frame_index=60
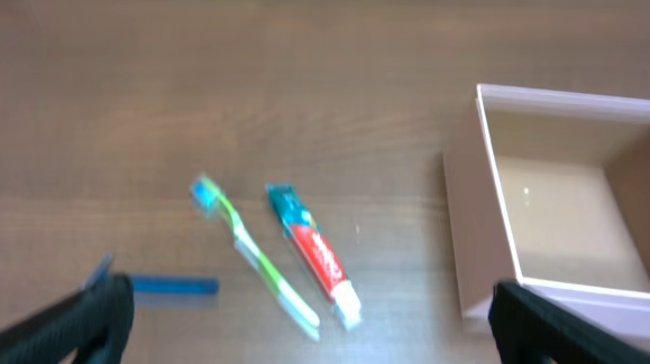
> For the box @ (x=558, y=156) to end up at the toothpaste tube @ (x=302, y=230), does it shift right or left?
Left.
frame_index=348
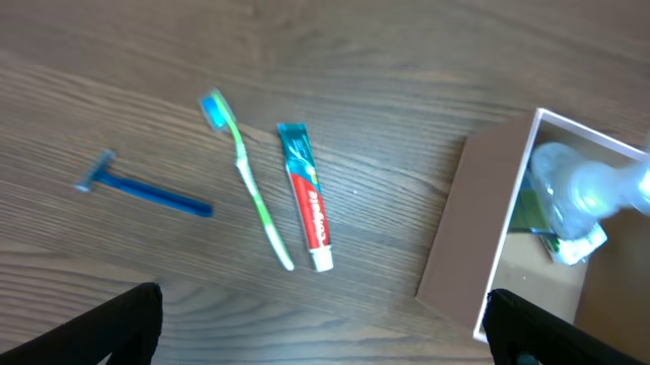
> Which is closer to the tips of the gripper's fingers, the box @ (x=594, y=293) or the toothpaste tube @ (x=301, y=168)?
The toothpaste tube.
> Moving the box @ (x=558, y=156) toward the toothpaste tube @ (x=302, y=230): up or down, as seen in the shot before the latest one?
Down.
